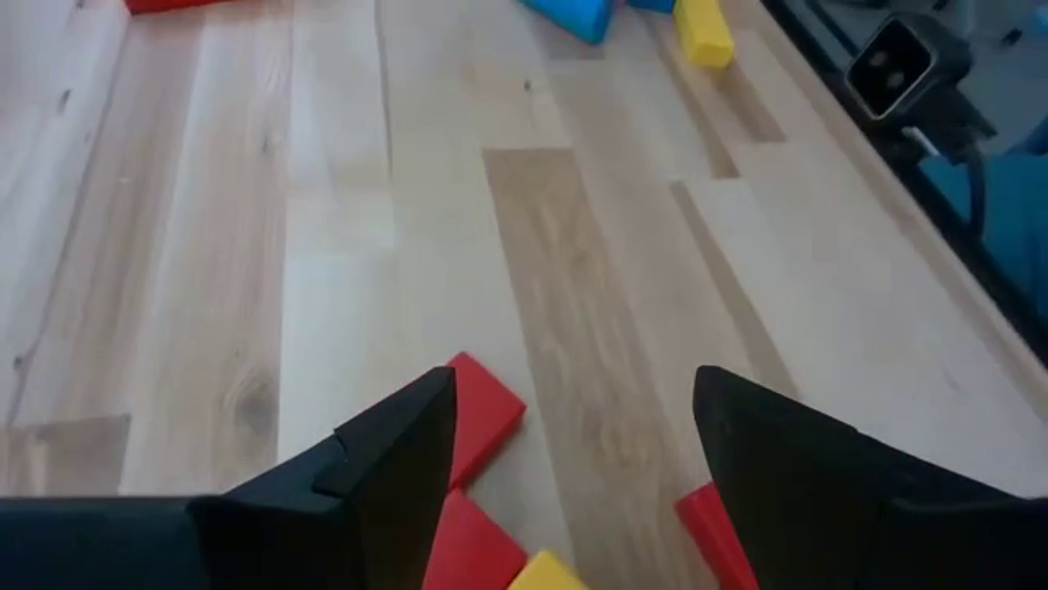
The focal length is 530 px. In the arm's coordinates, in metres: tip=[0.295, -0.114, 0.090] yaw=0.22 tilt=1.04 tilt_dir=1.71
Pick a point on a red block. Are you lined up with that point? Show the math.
Red block: pixel (478, 413)
Where the gripper would land, going straight down: (528, 512)
Offset right in the picture ≈ -0.019 m
Offset up in the picture ≈ 0.025 m
Picture right, in the arm's axes = (cos(yaw), sin(yaw)) = (cos(0.22), sin(0.22)) = (0.976, 0.218)
Picture up, in the arm's axes = (-sin(yaw), cos(yaw)) = (-0.218, 0.976)
Move = offset right × picture right + offset up × picture up = -0.019 × (0.976, 0.218) + 0.025 × (-0.218, 0.976) = (-0.024, 0.020) m
Goal = tip + move = (0.295, -0.114) + (-0.024, 0.020) = (0.271, -0.094) m
Distance to move = √((-0.024)² + 0.020²) = 0.031 m
Lined up (within 0.02 m)? 0.031 ≥ 0.02, so no
